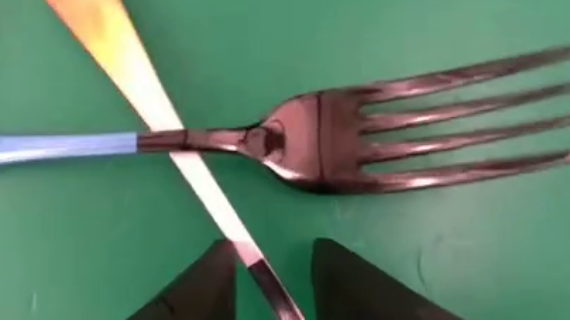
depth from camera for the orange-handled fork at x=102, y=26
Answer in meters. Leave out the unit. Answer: 0.104
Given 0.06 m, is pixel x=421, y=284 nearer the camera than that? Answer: no
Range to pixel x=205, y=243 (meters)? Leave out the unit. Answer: 0.105
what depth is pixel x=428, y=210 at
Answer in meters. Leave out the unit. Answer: 0.108
